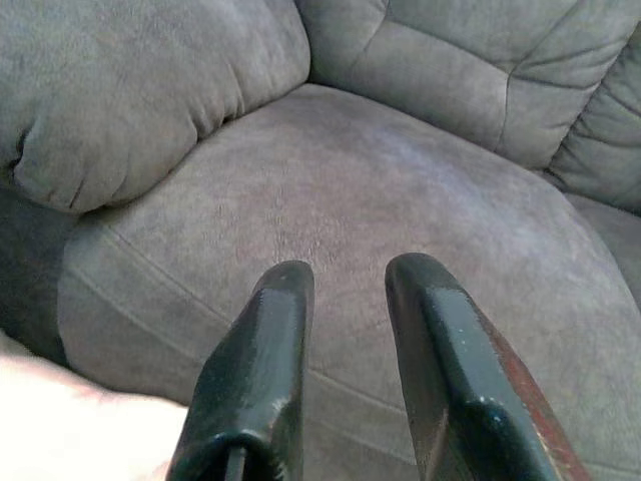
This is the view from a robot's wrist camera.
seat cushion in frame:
yes
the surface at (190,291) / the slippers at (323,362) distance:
not in view
